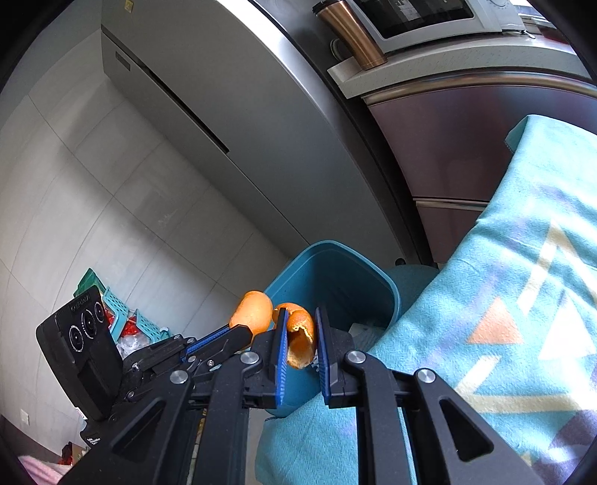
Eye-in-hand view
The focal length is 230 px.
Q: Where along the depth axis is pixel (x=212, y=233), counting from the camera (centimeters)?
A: 122.2 centimeters from the camera.
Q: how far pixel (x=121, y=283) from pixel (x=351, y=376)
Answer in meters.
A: About 1.298 meters apart.
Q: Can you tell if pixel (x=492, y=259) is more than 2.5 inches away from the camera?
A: Yes
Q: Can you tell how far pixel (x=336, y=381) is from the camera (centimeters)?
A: 6.9 centimeters, roughly.
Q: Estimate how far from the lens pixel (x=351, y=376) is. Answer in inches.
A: It's about 2.8 inches away.
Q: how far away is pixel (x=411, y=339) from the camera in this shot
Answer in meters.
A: 0.122 meters.
